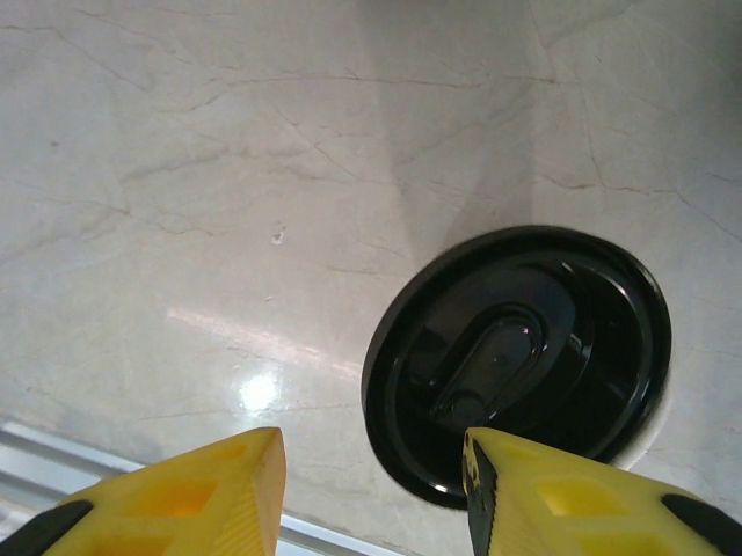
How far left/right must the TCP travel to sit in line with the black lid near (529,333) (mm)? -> 48 millimeters right.
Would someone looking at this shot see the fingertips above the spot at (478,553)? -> Yes.
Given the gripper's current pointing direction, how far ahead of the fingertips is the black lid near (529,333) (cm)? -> 5.1 centimeters.
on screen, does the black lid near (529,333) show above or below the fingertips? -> Above.
